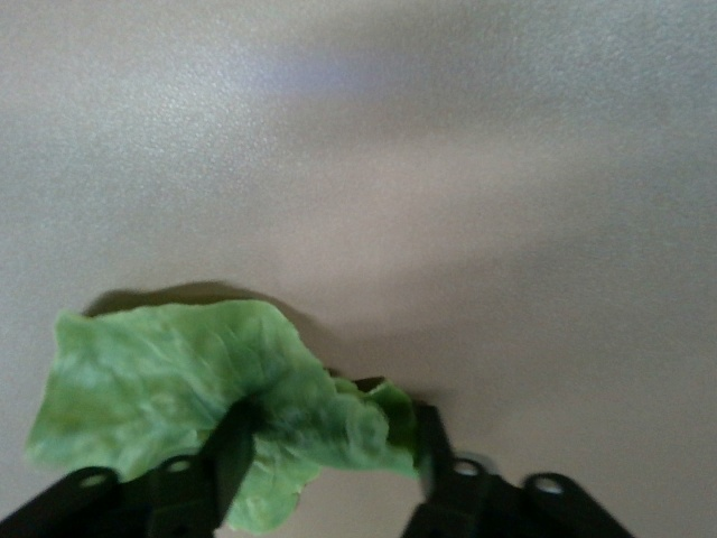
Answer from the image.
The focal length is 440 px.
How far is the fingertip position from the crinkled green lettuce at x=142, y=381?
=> Estimated at 7.1 cm.
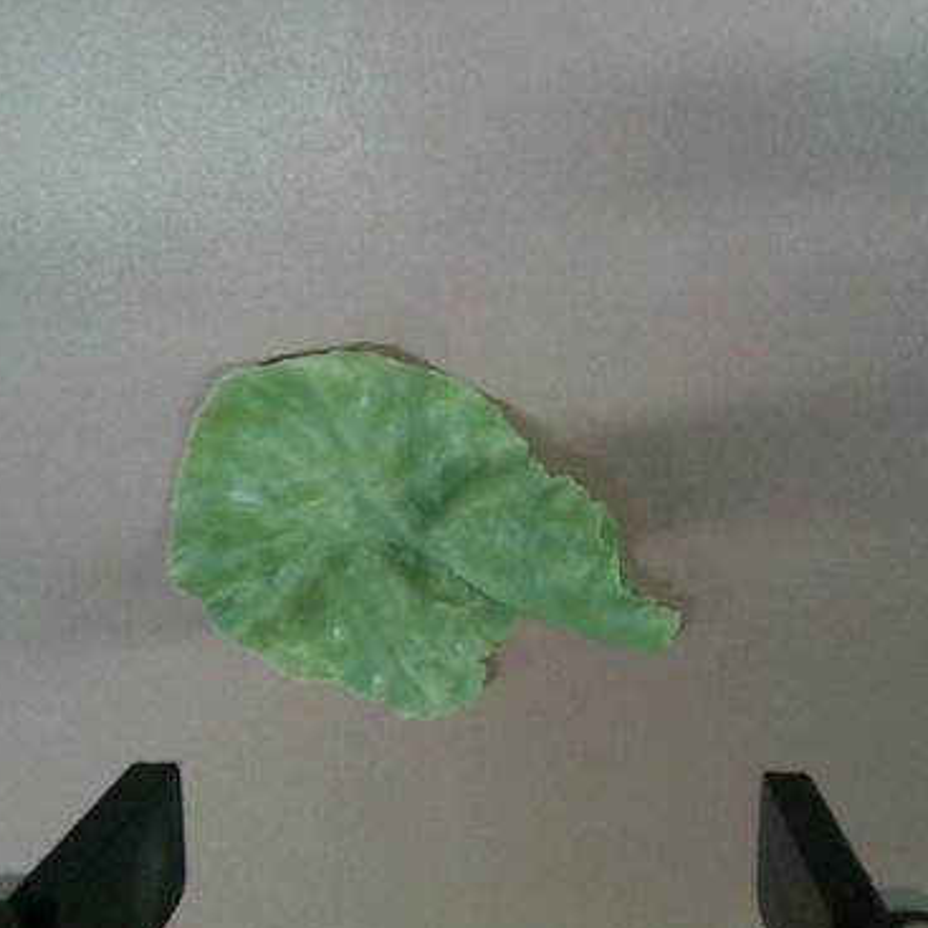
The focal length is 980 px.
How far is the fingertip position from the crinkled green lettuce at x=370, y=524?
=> Estimated at 12.8 cm.
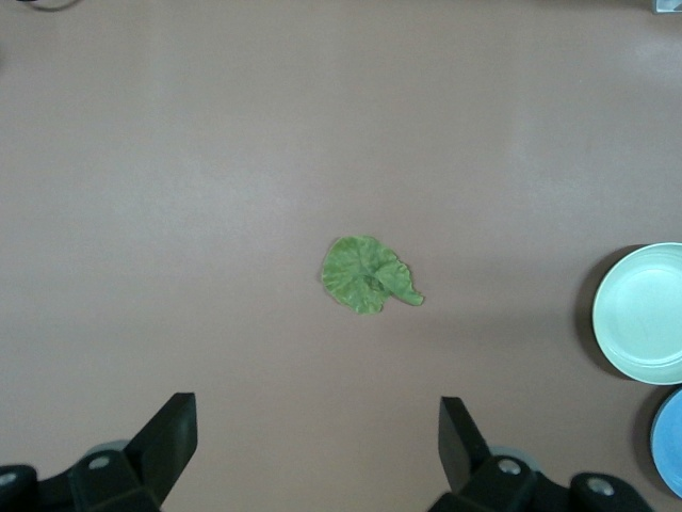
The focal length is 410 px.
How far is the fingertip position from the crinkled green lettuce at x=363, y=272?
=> Estimated at 42.9 cm.
